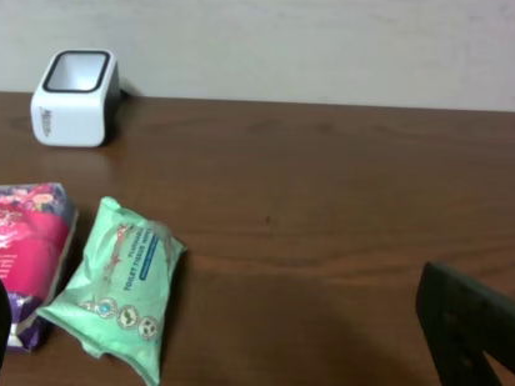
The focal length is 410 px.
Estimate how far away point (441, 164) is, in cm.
43.9
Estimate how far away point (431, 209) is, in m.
0.375
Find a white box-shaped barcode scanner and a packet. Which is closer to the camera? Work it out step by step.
White box-shaped barcode scanner: at (78, 93), depth: about 46.3 cm
Packet: at (109, 306), depth: about 24.3 cm
Comparison: 24.3 < 46.3
Answer: packet
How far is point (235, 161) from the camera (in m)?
0.451
